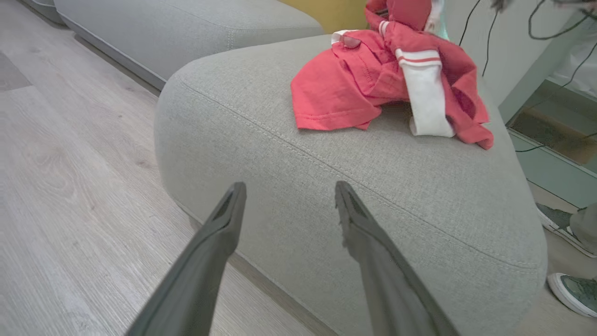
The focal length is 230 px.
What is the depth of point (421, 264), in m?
0.222
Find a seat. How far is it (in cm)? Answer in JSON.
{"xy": [373, 196], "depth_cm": 23.6}
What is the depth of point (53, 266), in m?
0.381
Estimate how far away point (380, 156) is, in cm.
26.0
